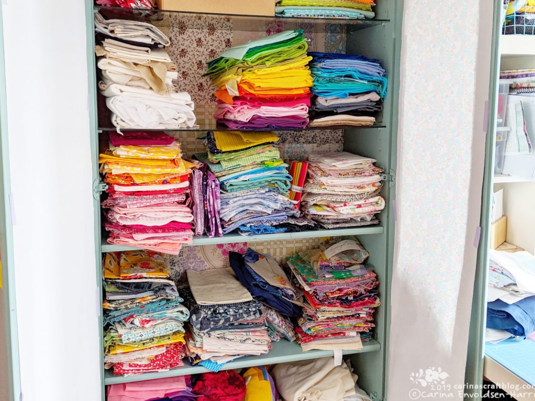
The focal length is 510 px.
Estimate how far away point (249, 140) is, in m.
1.85
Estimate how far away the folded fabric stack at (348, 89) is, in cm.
188.6
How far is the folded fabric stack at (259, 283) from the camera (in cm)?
200.8
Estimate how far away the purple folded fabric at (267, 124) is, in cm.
183.6
